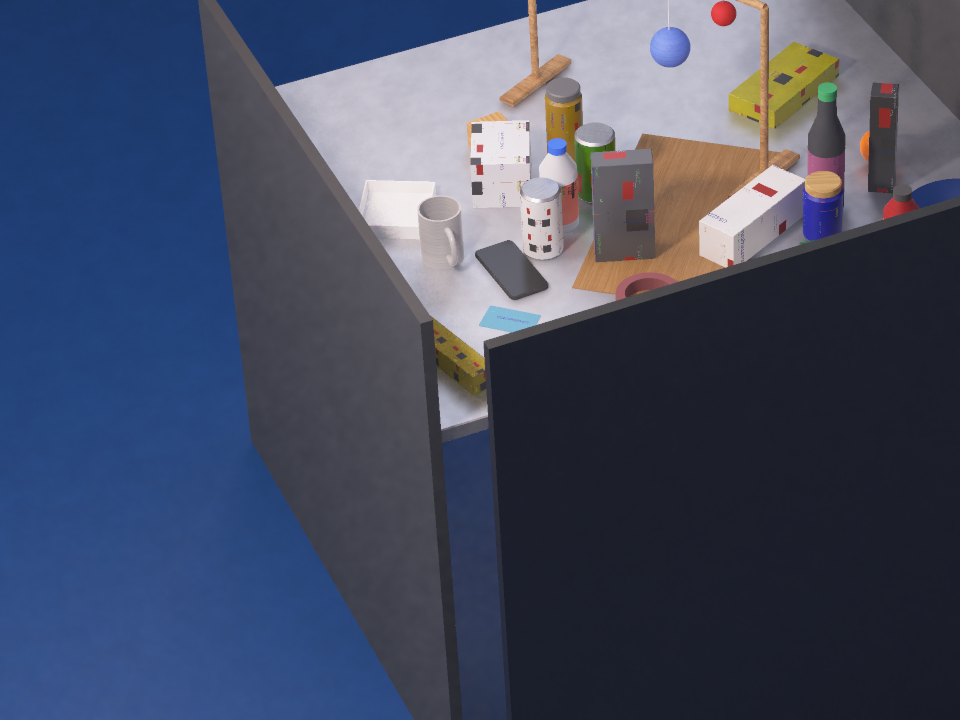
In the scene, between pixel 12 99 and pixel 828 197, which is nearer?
pixel 828 197

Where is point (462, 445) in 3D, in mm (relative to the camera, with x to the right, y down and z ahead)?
(-32, 158, 6341)

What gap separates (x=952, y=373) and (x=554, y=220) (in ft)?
2.310

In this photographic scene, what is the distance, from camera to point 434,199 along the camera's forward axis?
548.4 centimetres

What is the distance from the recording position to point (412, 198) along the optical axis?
5.640m

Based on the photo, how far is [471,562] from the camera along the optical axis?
6.091m

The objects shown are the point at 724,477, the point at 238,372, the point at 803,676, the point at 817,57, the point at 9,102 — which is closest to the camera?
the point at 724,477

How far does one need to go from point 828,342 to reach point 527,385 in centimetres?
48.6

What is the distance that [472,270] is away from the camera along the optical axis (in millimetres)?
5486

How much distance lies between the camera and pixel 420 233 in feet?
17.947

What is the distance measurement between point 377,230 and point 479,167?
0.195m

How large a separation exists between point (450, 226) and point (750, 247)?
479 mm

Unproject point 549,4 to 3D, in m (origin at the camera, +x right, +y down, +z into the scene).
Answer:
(0.152, -0.776, 7.475)

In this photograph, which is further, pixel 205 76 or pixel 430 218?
pixel 205 76

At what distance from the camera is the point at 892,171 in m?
5.562

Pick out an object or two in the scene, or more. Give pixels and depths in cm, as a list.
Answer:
- tray (394, 207): 562.3 cm
- bottle (565, 178): 548.5 cm

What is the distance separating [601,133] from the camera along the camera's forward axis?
554.7 centimetres

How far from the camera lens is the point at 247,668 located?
232.66 inches
